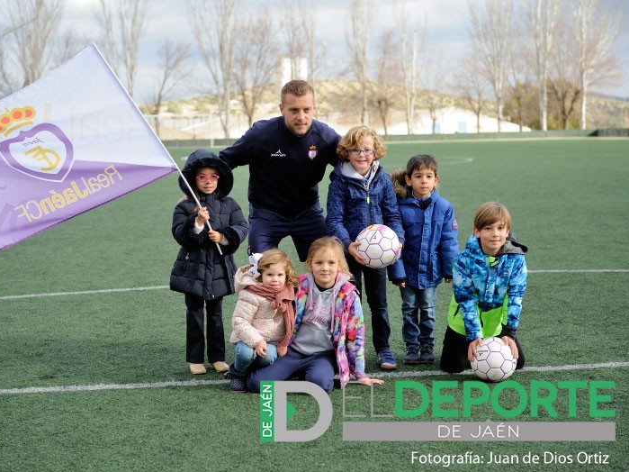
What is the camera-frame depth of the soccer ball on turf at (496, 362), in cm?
494.9
